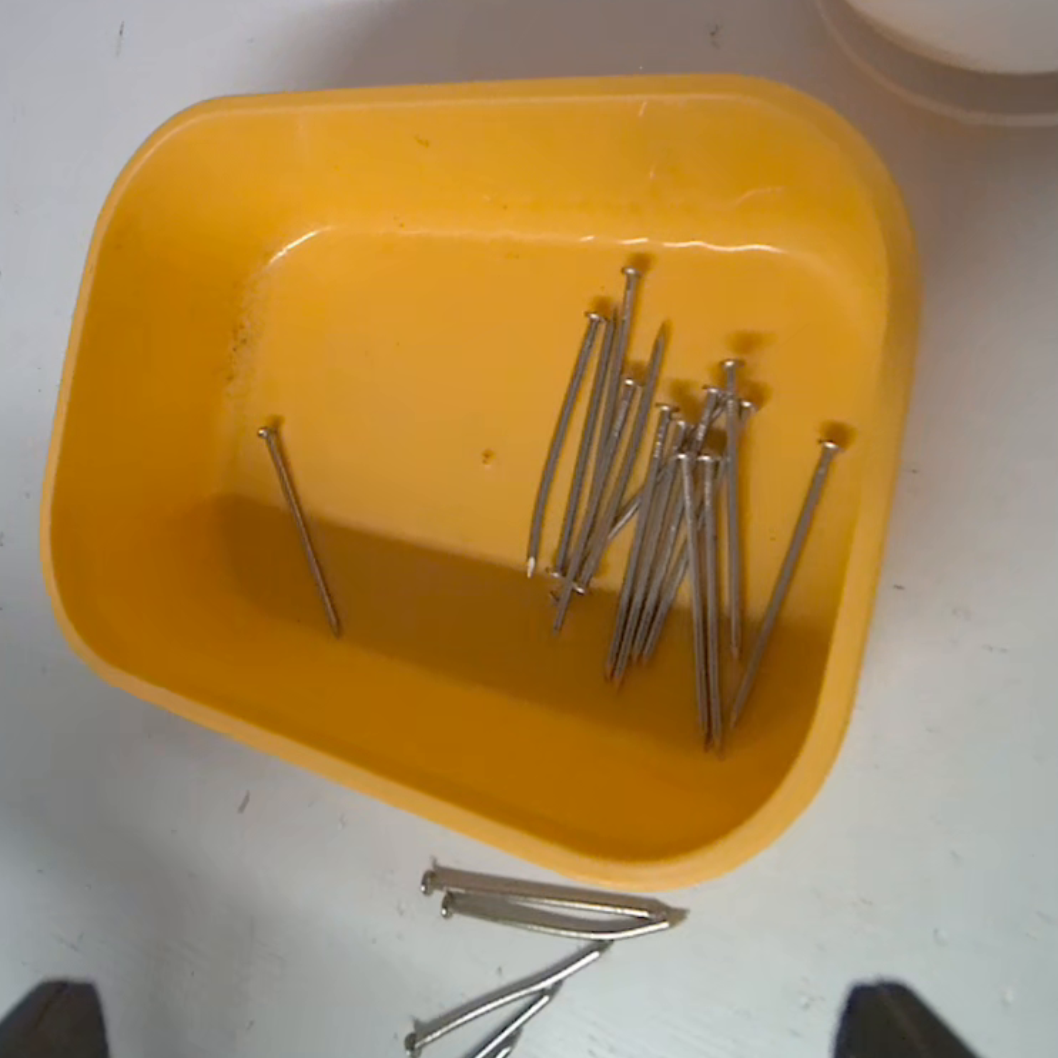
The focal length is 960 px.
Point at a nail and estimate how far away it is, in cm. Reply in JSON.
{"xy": [267, 431], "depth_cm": 33.5}
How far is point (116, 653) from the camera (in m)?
0.287
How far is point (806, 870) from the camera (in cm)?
24.3
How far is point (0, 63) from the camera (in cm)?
45.2
